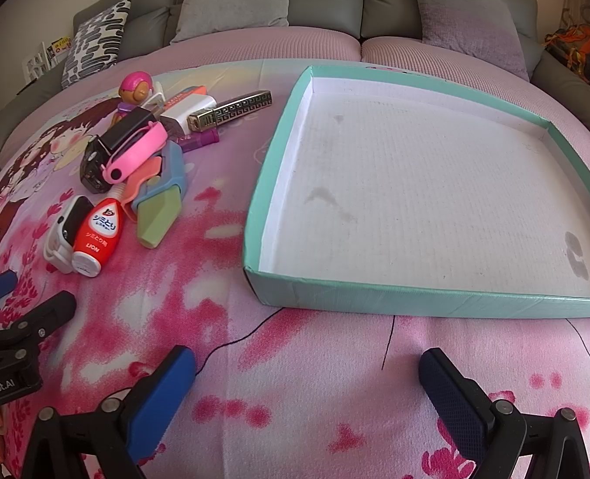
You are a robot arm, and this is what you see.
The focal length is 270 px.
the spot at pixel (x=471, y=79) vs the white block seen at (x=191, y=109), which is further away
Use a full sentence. Comparing how far the spot at pixel (x=471, y=79) and the white block seen at (x=191, y=109) are from the camera, the farther is the spot at pixel (x=471, y=79).
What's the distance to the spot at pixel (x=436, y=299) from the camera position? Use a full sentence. From the lens, the spot at pixel (x=436, y=299) is about 4 inches away.
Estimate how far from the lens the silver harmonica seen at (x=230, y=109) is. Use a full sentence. Relative to the camera, the silver harmonica seen at (x=230, y=109) sits at a depth of 8 inches.
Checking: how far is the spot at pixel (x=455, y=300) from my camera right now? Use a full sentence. In camera coordinates, the spot at pixel (x=455, y=300) has a depth of 4 inches.
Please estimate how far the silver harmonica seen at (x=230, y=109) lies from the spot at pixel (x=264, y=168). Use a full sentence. The estimated distance from the spot at pixel (x=264, y=168) to the silver harmonica seen at (x=230, y=109) is 5 inches.
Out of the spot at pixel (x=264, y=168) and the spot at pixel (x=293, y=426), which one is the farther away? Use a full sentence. Out of the spot at pixel (x=264, y=168) and the spot at pixel (x=293, y=426), the one further from the camera is the spot at pixel (x=264, y=168).
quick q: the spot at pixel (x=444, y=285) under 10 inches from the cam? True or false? true
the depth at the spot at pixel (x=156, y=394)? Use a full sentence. The range from the camera to the spot at pixel (x=156, y=394) is 3 inches.
